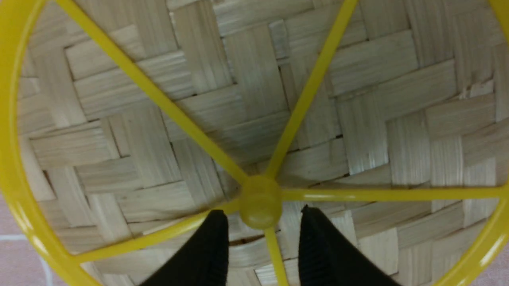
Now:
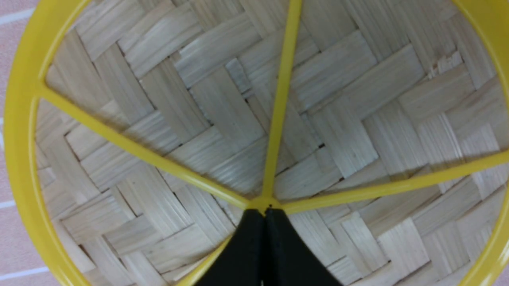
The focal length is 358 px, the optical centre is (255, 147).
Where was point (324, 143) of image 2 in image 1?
moved
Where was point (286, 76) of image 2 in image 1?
moved
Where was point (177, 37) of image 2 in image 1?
out of view
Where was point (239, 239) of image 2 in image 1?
on the gripper
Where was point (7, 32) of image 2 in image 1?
out of view
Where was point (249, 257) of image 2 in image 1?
on the gripper
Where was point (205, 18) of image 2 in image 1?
out of view
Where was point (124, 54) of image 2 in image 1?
out of view
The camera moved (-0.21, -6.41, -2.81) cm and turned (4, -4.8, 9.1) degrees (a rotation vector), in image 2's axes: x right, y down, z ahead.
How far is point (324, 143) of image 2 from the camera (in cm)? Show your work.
In image 1: it moved, so can't triangulate
Estimated depth ≈ 13.8 cm
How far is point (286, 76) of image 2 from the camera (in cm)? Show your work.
In image 1: it moved, so can't triangulate
Estimated depth ≈ 12.9 cm
